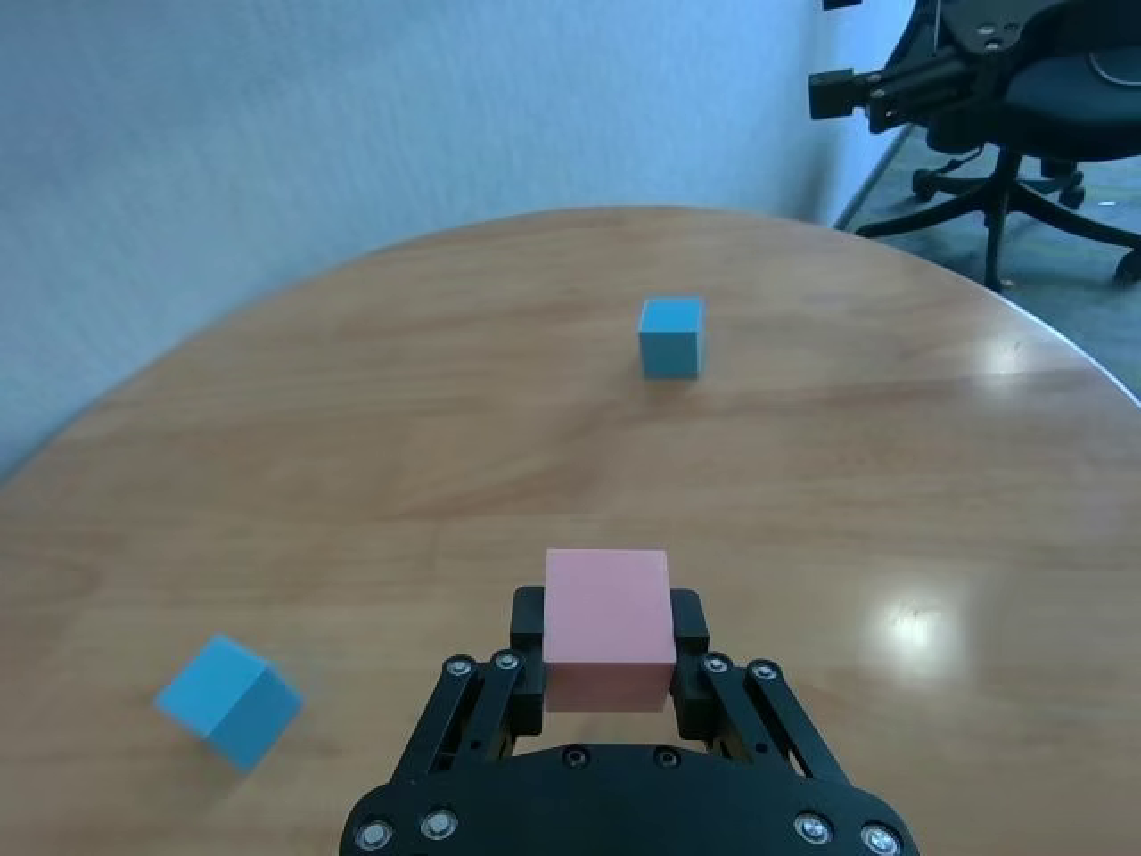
Planning a pinch grasp: is the pink block located at [608, 616] narrower than the 1.8in finger gap? yes
How do the pink block located at [608, 616] and the blue block located at [227, 696] compare, which is closer to the camera? That would be the pink block.
Determine the physical width of the blue block located at [227, 696]. About 1.6in.
